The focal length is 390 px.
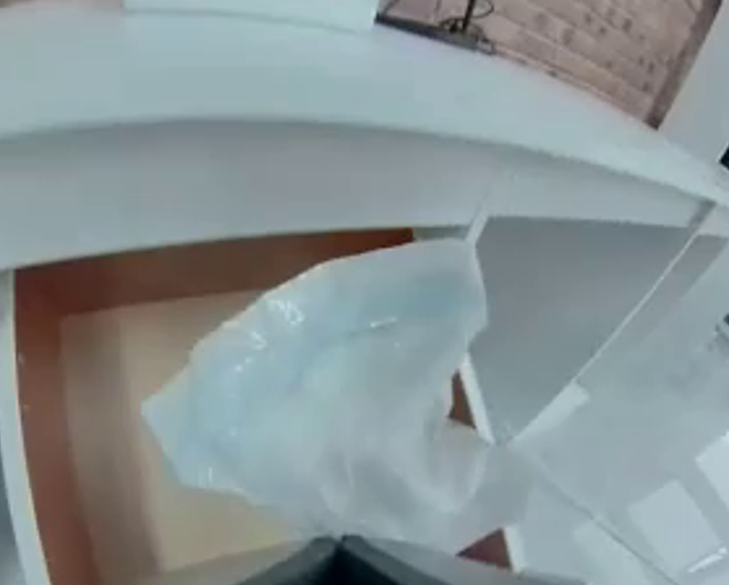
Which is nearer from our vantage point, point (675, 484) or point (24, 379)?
point (24, 379)

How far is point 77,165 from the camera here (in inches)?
5.18

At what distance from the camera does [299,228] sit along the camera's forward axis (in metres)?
0.212

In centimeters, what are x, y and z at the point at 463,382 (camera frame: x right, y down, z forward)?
(7.3, 6.4, 28.0)

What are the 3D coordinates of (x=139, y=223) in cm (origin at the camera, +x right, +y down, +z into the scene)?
(-10.1, -3.4, 16.4)

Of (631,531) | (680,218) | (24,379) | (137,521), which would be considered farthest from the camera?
(631,531)

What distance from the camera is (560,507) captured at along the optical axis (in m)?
0.857

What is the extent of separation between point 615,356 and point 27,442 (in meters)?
1.436

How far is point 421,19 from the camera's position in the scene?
69.4cm

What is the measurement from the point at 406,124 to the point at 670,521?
1362 millimetres

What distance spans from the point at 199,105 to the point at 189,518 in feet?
0.874

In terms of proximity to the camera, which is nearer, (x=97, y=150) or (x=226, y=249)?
(x=97, y=150)

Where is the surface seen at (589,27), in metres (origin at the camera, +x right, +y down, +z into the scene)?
(0.578, -0.694, 0.880)

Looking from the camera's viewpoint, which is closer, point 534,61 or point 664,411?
point 534,61

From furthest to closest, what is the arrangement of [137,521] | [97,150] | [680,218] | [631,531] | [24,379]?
[631,531] > [680,218] > [137,521] > [24,379] > [97,150]

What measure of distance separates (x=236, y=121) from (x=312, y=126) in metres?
0.036

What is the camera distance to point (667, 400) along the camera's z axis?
108.9 centimetres

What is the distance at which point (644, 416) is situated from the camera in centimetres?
107.9

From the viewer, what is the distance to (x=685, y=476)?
100.6 cm

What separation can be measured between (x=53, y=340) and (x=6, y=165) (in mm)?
167

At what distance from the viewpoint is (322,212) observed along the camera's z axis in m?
0.211

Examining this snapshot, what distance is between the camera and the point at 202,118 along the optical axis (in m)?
0.139

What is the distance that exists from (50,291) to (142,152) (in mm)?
171
